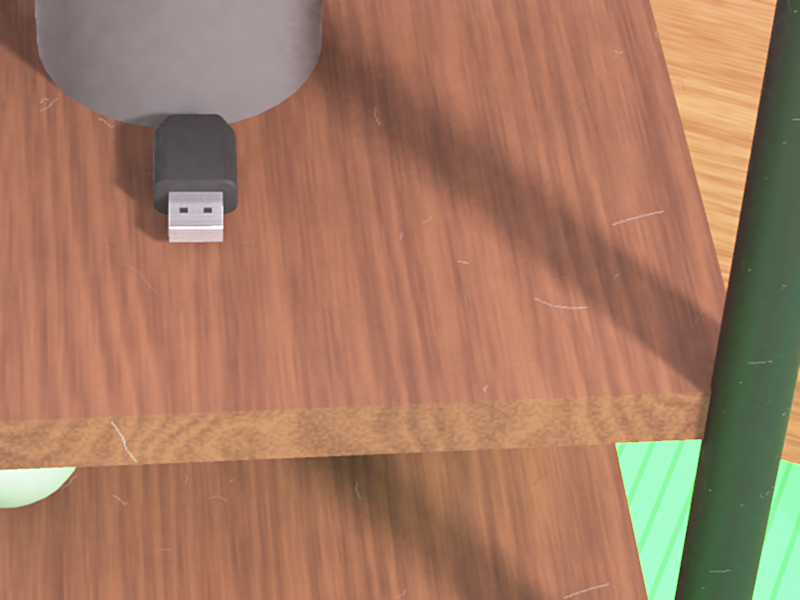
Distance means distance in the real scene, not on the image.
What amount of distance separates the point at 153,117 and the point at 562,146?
0.313 feet

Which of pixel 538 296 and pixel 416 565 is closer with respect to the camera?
pixel 538 296

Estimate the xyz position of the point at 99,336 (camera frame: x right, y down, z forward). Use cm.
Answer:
(-6.5, 0.8, 61.1)

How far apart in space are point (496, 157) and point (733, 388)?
0.093 meters

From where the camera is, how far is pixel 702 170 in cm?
149.8

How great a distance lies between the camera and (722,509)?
0.622 m

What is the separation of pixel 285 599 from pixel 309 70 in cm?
14.2

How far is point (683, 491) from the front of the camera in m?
1.138

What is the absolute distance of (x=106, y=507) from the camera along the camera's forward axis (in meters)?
0.750

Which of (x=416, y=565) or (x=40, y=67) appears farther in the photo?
(x=416, y=565)

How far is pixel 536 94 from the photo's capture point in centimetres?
67.6

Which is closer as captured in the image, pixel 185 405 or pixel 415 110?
pixel 185 405

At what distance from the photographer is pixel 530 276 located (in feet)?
2.068

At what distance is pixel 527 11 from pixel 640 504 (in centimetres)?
46.4

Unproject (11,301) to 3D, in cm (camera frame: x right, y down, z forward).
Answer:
(-8.4, 0.0, 61.7)

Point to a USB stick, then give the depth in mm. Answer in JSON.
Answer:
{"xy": [195, 175], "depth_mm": 634}

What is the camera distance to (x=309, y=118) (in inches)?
26.21

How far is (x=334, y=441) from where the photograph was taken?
23.86 inches
